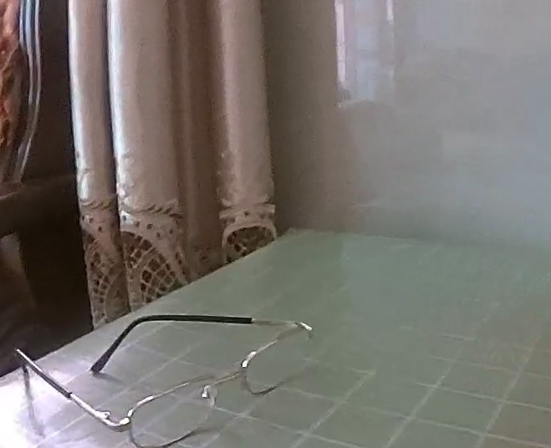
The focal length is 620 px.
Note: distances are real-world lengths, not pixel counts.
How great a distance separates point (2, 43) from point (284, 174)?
41.1 centimetres

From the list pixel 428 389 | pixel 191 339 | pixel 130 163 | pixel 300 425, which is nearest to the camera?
pixel 300 425

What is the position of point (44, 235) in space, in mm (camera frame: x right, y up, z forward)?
(-266, -5, 693)

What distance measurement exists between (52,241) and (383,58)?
16.25 inches

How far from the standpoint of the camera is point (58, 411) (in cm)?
30.5

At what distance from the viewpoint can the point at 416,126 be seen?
606mm

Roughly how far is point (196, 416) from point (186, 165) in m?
0.40

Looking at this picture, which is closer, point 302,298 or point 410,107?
point 302,298

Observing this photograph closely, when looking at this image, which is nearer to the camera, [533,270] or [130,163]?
[533,270]

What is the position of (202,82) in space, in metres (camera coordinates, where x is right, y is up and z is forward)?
(-0.079, 0.152, 0.656)

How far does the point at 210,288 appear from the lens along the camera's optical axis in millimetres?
484

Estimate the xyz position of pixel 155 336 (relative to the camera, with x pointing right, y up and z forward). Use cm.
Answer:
(-7.8, -7.0, 39.5)

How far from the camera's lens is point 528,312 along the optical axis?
396mm

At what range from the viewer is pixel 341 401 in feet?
0.98

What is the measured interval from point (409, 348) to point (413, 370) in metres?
0.03

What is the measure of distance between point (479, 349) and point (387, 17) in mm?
378

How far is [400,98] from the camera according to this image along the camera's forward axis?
60.9 cm

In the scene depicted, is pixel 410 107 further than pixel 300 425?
Yes

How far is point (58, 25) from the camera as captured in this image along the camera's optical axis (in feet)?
2.32

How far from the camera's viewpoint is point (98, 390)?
1.070ft

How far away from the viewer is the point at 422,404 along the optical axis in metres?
0.29

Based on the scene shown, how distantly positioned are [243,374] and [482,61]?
15.18 inches

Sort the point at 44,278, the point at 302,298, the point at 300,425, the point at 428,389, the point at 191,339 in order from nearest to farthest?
the point at 300,425 → the point at 428,389 → the point at 191,339 → the point at 302,298 → the point at 44,278
